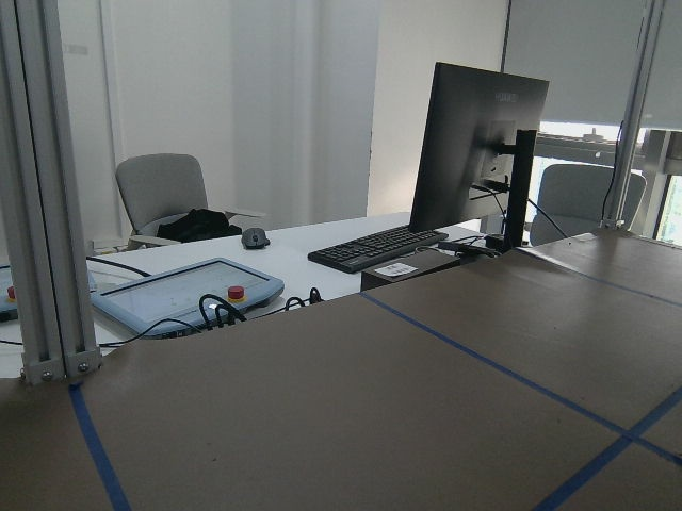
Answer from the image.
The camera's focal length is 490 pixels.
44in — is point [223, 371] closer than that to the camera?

Yes

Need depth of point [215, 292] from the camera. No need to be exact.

Roughly 90cm from the viewpoint.

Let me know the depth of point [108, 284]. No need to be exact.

Point [108, 284] sits about 93cm away.

